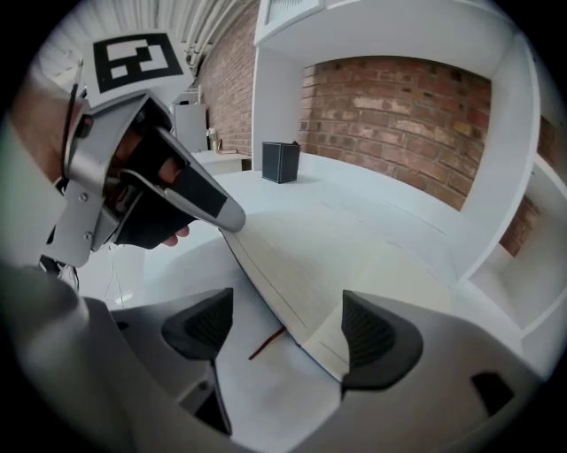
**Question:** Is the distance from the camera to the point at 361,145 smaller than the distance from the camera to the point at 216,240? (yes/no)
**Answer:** no

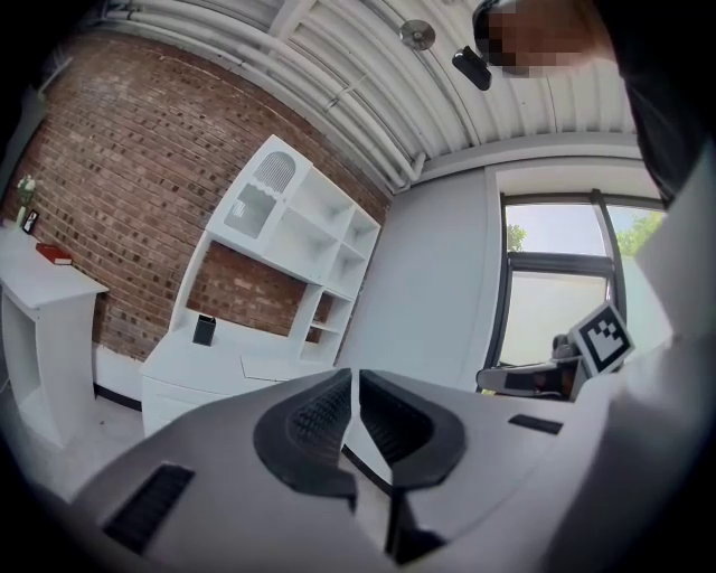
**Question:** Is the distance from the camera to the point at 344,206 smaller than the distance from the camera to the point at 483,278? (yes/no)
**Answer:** no

